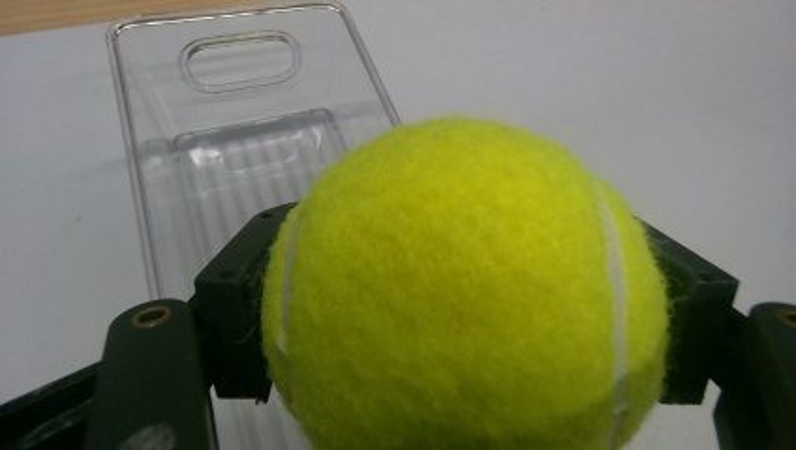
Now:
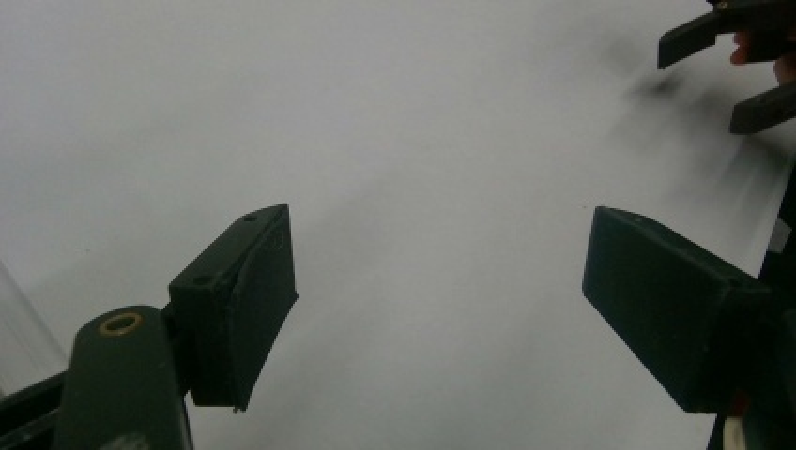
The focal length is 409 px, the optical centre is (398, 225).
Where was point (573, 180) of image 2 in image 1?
out of view
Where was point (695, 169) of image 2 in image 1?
out of view
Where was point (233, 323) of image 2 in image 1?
on the gripper
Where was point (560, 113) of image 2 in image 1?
out of view
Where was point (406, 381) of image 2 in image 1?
out of view
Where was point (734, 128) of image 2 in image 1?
out of view
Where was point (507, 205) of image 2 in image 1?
hidden
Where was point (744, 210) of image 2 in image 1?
out of view
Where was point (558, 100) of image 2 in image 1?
out of view
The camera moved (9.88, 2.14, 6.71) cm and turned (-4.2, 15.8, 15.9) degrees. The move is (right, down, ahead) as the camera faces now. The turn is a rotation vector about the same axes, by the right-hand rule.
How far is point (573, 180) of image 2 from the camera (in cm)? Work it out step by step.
Match in image 1: out of view, so can't triangulate
Depth ≈ 25.0 cm
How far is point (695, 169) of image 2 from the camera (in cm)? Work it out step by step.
Match in image 1: out of view, so can't triangulate
Depth ≈ 29.5 cm
